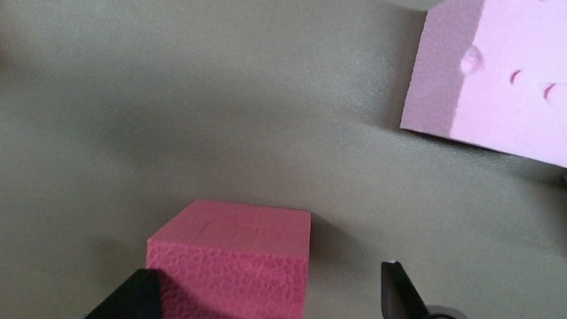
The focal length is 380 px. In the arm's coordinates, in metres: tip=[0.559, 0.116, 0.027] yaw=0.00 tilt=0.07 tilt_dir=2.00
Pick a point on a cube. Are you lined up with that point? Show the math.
Cube: pixel (230, 287)
Going straight down, the gripper lands at: (270, 268)
Error right in the picture ≈ -0.012 m
Error up in the picture ≈ 0.006 m, ignoring height (the point only appears below the landing spot because of the viewpoint)
Picture right, in the arm's axes = (cos(yaw), sin(yaw)) = (cos(0.00), sin(0.00)) = (1.000, 0.000)
Picture up, in the arm's axes = (-sin(yaw), cos(yaw)) = (0.000, 1.000)
Move = error right · picture right + error up · picture up = -0.012 · (1.000, 0.000) + 0.006 · (0.000, 1.000) = (-0.012, 0.006) m
Target = tip + move = (0.559, 0.116) + (-0.012, 0.006) = (0.547, 0.122) m
Distance to move = √((-0.012)² + 0.006²) = 0.013 m
Lined up (within 0.02 m)? 0.013 < 0.02, so yes
